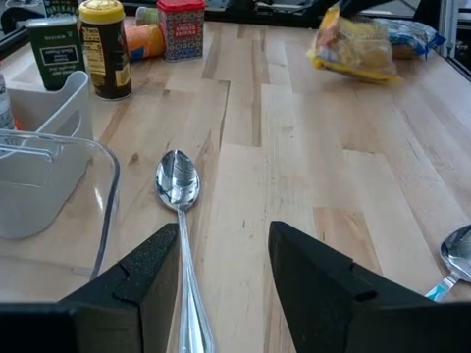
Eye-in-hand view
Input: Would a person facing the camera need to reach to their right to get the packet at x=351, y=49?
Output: no
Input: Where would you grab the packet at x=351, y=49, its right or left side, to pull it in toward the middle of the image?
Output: left
